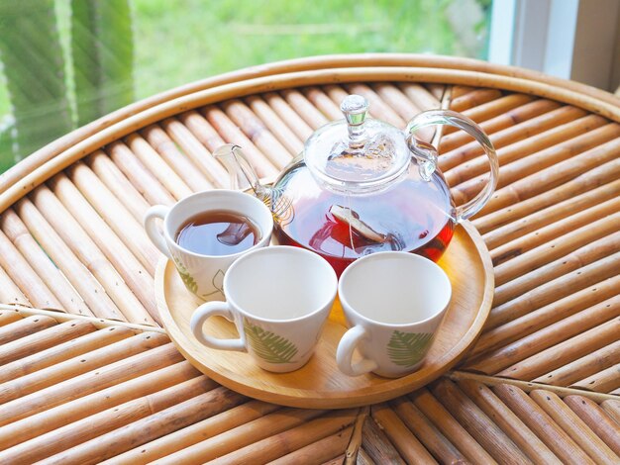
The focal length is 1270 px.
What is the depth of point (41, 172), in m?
1.167
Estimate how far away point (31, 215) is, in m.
1.139
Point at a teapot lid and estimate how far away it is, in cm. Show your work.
Position in the image: (357, 150)
Endpoints: (304, 150), (410, 152)
Apparent size = √((410 − 304)² + (152 − 150)²) = 106 px
Actual size ≈ 8.3 cm
Distance = focal length × actual size ÷ apparent size = 1270 × 8.3 ÷ 106 = 99.4 cm
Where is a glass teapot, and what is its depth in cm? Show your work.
Position in the image: (365, 188)
Endpoints: (231, 186), (496, 180)
Apparent size = √((496 − 231)² + (186 − 180)²) = 265 px
Actual size ≈ 21.0 cm
Distance = focal length × actual size ÷ apparent size = 1270 × 21.0 ÷ 265 = 100.6 cm
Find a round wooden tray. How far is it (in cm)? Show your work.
Position in the image: (322, 364)
Endpoints: (188, 358), (485, 317)
Apparent size = √((485 − 188)² + (358 − 317)²) = 300 px
Actual size ≈ 23.0 cm
Distance = focal length × actual size ÷ apparent size = 1270 × 23.0 ÷ 300 = 97.4 cm
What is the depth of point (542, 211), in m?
1.136
